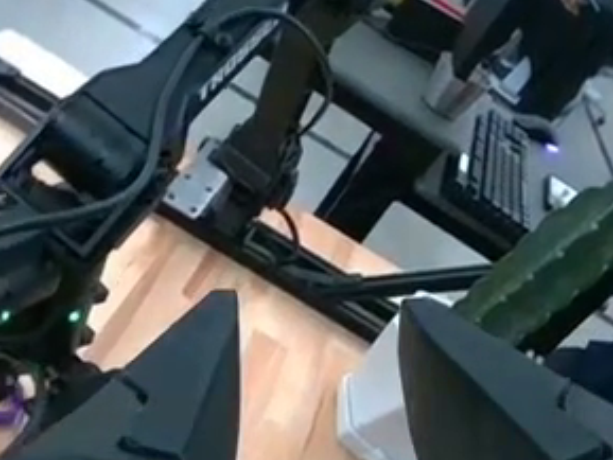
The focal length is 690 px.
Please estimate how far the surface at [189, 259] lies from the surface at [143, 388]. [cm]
72.5 cm
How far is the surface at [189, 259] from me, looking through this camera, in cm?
78.7 cm
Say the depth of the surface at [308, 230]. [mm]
948 mm
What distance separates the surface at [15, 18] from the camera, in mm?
2582 mm
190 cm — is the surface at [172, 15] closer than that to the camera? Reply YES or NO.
NO
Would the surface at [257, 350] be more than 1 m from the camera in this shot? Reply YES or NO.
NO
